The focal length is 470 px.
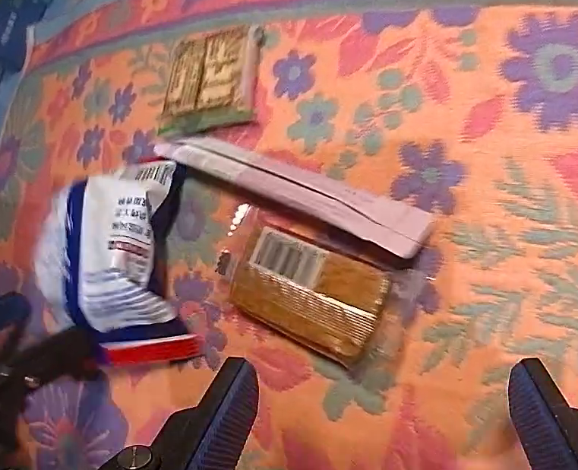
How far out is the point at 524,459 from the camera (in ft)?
0.45

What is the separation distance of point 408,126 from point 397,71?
0.091 feet

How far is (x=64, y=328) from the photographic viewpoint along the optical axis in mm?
200

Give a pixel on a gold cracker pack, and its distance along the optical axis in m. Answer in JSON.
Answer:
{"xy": [210, 74], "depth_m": 0.219}

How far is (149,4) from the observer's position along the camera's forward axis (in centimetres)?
28.2

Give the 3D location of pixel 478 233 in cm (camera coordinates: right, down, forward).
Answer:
(6.9, -0.1, 16.3)

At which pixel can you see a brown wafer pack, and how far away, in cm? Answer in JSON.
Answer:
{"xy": [309, 295], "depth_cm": 17.6}

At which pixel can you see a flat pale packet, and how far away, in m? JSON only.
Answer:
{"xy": [304, 192], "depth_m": 0.192}

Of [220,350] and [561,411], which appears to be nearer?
[561,411]

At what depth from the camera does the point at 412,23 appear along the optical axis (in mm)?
192

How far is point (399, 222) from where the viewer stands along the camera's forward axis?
17.3 cm

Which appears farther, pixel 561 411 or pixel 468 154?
pixel 468 154

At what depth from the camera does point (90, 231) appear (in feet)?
0.66

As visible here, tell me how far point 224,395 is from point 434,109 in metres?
0.14

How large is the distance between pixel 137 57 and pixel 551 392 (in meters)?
0.29

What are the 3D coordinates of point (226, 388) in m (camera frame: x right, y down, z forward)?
(-0.015, 0.035, 0.105)

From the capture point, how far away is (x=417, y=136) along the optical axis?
0.595 feet

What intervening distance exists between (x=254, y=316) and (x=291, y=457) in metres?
0.06

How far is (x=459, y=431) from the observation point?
0.15 m

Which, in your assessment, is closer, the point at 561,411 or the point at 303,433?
the point at 561,411
